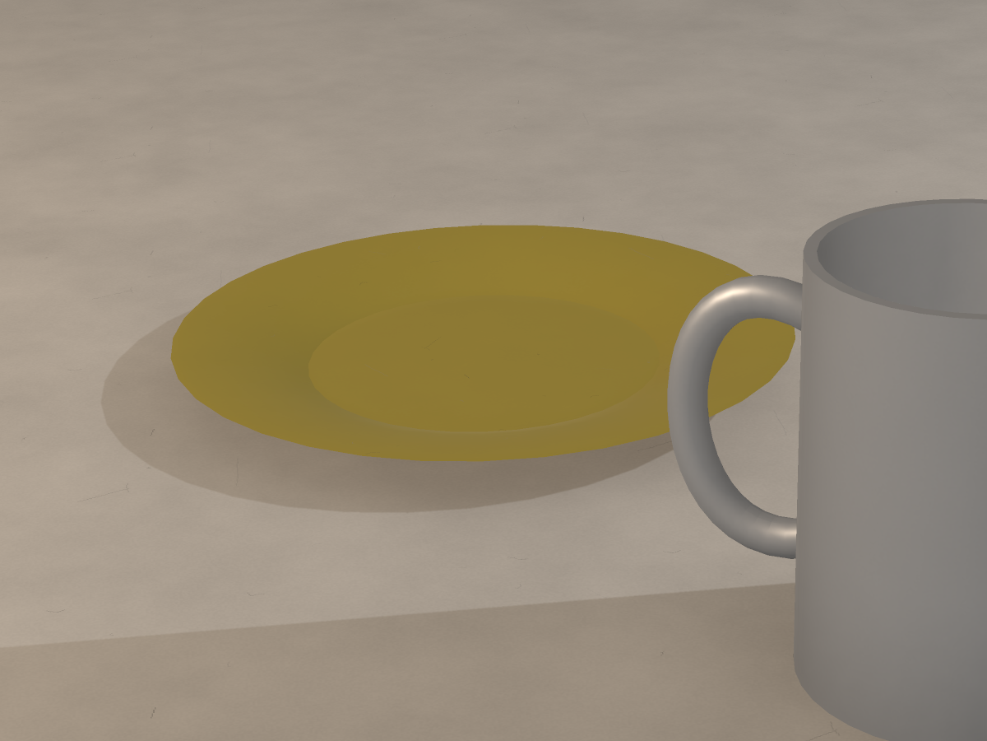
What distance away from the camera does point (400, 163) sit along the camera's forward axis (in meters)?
0.90

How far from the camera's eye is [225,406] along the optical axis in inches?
25.46

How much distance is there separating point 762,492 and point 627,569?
0.06 metres

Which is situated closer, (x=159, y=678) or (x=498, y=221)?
(x=159, y=678)

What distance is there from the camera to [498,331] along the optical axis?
720 millimetres

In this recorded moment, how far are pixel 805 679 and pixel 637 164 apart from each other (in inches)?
15.91

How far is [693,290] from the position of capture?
2.389 ft

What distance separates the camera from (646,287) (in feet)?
2.42

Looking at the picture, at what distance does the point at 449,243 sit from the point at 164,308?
0.10 meters

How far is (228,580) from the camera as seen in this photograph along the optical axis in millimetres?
578

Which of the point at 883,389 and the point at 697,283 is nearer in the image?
the point at 883,389

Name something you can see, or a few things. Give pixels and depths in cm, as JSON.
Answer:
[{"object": "mug", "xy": [871, 463], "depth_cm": 47.6}]

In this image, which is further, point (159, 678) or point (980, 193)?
point (980, 193)

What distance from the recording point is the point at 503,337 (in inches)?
28.15

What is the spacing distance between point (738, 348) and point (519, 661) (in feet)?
0.58

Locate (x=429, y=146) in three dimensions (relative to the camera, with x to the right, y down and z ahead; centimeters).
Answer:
(-2.7, -9.3, 92.2)

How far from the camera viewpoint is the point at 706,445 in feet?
1.76

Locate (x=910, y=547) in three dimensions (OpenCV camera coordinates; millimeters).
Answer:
(90, 38, 477)
